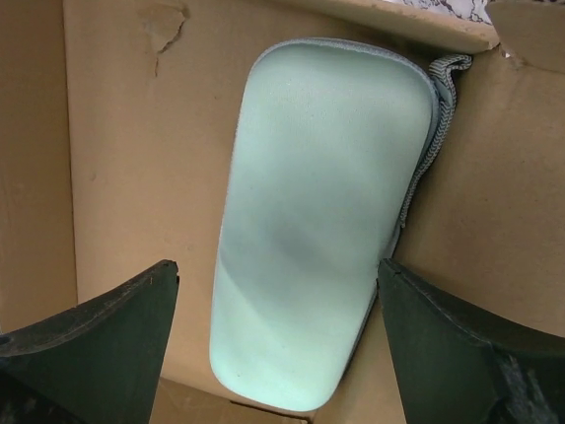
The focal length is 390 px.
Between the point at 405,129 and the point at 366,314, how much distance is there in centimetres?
8.0

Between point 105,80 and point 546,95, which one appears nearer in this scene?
point 546,95

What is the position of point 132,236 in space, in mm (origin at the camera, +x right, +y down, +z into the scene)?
(-90, 15, 235)

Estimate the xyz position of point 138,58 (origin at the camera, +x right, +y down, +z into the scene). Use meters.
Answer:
(-0.070, -0.075, 0.190)

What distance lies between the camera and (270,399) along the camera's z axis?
194 mm

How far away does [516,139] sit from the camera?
10.6 cm

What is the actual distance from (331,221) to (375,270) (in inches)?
1.10

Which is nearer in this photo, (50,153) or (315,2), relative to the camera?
(315,2)

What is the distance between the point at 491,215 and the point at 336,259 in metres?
0.059

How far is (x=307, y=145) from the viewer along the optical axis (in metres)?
0.139

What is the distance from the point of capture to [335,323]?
0.545ft

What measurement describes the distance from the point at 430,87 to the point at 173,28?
0.121 m

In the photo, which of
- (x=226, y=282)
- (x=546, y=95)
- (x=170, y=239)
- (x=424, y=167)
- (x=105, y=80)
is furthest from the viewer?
(x=170, y=239)

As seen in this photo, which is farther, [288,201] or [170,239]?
[170,239]

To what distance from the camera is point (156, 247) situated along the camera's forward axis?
0.770ft

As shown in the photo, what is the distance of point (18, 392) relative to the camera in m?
0.064

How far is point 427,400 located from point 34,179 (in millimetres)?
204

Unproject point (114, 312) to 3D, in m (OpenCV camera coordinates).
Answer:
(-0.042, 0.025, 0.098)

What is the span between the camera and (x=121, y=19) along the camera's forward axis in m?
0.184

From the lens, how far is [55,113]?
0.201 meters

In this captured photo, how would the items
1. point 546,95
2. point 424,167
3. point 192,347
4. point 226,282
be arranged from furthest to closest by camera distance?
point 192,347
point 226,282
point 424,167
point 546,95

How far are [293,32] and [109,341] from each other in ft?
0.463

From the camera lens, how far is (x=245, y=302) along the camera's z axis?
17.3cm
